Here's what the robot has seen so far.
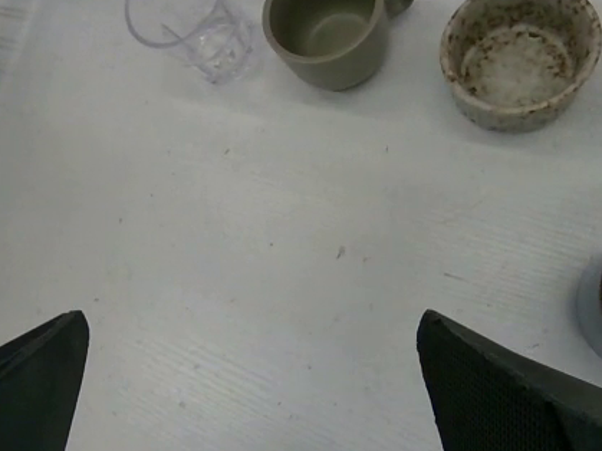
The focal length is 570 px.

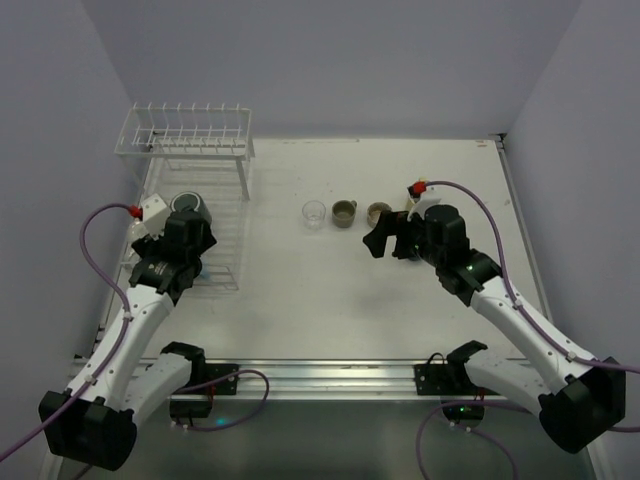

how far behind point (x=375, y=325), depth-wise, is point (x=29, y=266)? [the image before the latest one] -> 8.0 cm
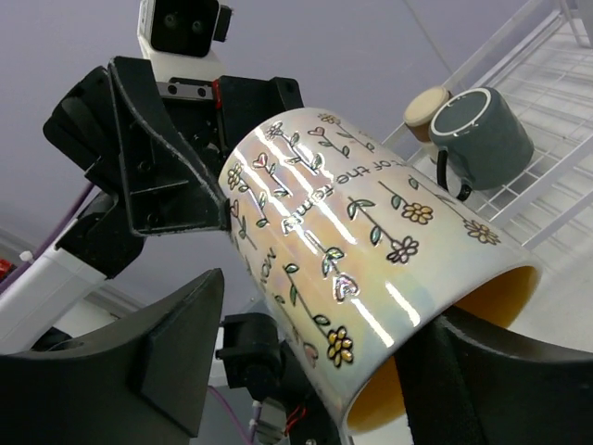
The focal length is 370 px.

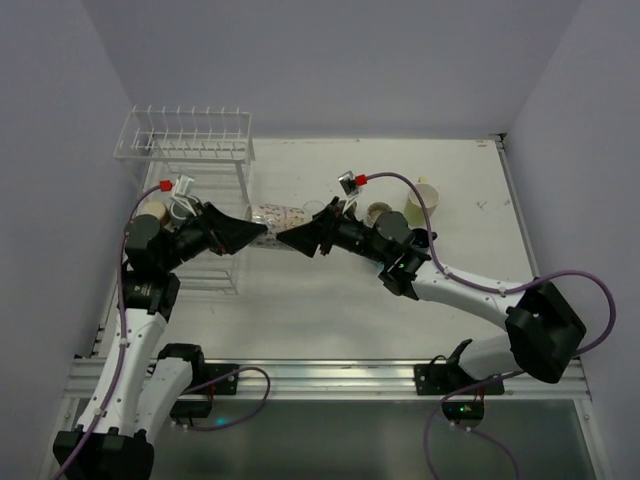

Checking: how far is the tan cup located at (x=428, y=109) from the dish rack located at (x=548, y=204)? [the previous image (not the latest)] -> 18.2 cm
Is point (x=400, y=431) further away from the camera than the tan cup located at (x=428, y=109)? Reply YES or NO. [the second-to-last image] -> NO
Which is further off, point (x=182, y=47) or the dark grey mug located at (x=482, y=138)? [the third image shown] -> the dark grey mug located at (x=482, y=138)
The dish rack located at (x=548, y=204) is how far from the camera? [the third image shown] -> 41.6 cm
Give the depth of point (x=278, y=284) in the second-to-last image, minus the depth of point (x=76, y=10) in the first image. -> -29.2 cm
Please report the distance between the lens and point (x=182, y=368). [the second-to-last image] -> 10.4 cm
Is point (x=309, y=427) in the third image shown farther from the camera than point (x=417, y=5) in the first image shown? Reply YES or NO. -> YES
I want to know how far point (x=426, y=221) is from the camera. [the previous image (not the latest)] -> 11.5 cm
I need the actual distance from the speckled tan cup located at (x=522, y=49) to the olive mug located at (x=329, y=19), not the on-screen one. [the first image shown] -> 11.1 cm
